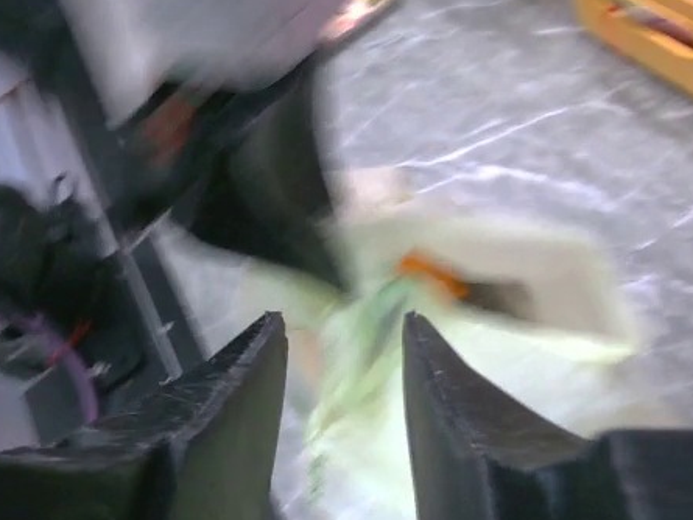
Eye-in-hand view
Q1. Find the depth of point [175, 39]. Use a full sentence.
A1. The camera is separated from point [175, 39] by 5.2 in.

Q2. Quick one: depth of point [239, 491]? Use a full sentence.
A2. Point [239, 491] has a depth from the camera of 3.7 in.

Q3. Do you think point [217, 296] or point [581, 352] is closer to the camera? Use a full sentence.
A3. Of point [217, 296] and point [581, 352], the shallower in depth is point [581, 352].

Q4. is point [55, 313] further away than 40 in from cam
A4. No.

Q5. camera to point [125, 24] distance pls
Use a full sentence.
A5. The z-distance from the camera to point [125, 24] is 5.4 in.

